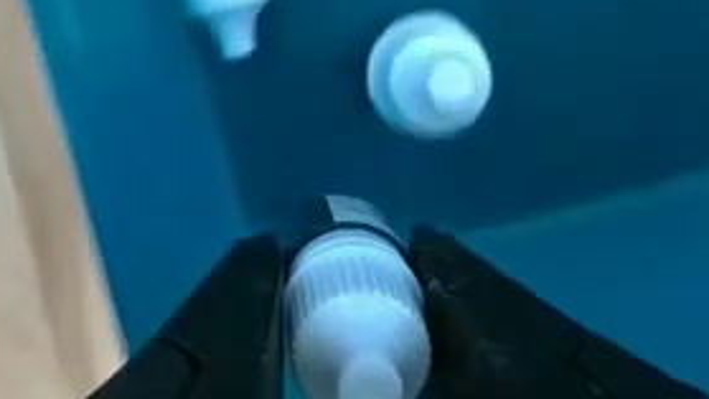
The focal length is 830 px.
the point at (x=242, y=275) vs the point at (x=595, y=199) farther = The point at (x=595, y=199).
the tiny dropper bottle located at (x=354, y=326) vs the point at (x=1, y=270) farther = The point at (x=1, y=270).
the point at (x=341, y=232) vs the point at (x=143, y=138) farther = The point at (x=143, y=138).
